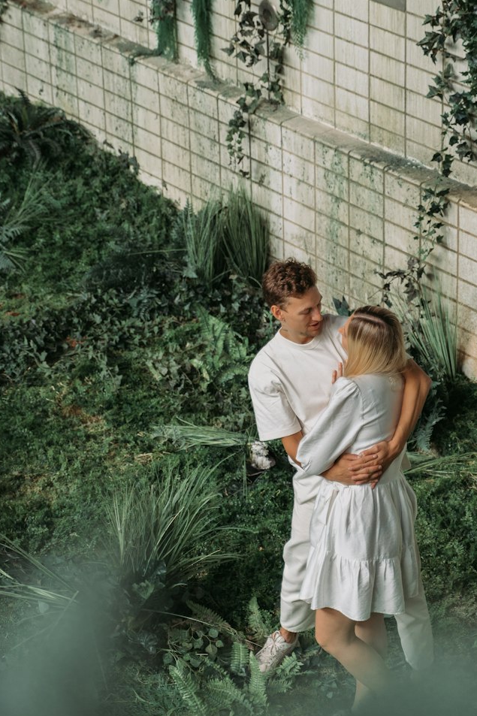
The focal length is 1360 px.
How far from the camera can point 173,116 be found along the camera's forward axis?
27.1 ft

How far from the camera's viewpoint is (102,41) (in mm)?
8651

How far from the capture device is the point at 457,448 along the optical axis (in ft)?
21.1

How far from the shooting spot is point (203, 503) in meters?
5.87

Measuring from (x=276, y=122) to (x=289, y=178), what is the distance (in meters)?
0.32

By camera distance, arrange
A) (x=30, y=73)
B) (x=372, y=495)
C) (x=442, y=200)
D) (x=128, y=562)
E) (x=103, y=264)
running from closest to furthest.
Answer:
1. (x=372, y=495)
2. (x=128, y=562)
3. (x=442, y=200)
4. (x=103, y=264)
5. (x=30, y=73)

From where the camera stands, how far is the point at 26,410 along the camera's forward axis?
23.0ft

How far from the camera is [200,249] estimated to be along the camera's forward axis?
7751mm

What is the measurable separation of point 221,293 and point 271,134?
3.08 ft

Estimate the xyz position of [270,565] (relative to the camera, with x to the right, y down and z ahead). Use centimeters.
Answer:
(14, 89, 585)

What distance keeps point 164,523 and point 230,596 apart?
42 cm

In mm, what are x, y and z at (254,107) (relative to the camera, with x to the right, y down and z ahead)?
(89, -1405, 7590)

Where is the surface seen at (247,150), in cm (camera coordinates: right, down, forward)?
(5, -119, 776)

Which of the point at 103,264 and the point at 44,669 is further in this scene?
the point at 103,264

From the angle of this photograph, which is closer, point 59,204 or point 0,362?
point 0,362

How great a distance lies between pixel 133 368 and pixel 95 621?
213 centimetres

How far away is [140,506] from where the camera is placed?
19.0 ft

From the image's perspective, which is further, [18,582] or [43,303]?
[43,303]

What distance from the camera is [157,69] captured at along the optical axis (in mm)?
8221

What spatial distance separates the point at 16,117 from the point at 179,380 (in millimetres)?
3046

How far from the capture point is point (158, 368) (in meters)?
7.21

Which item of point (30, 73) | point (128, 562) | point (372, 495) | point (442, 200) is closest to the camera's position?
point (372, 495)

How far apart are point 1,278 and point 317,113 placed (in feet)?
7.22
